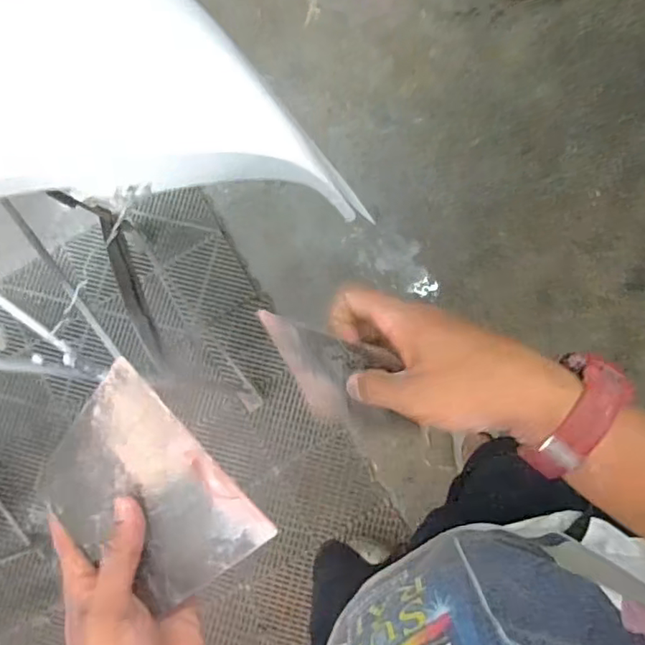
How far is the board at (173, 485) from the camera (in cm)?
35.3
